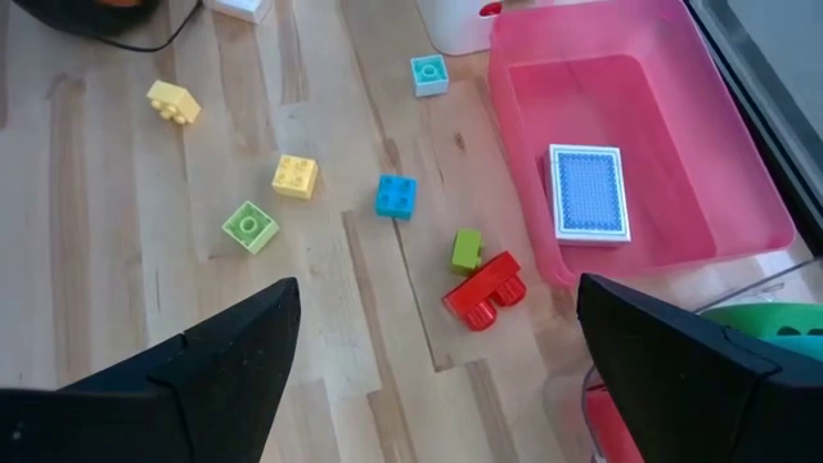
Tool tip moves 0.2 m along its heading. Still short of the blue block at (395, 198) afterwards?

yes

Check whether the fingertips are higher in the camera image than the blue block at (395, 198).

no

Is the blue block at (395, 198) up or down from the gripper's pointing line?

down

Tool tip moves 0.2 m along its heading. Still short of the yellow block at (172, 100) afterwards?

yes

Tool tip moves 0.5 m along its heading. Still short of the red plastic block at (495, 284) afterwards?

no

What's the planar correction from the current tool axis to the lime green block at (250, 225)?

0.148 m left, then 0.068 m down

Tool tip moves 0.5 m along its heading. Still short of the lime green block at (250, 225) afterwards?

no

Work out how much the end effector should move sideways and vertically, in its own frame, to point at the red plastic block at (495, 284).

0.057 m right, then 0.102 m down

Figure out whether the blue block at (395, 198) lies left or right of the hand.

left

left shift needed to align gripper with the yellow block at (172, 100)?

yes

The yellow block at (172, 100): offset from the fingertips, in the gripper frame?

0.229 m left, then 0.030 m up, then 0.302 m forward

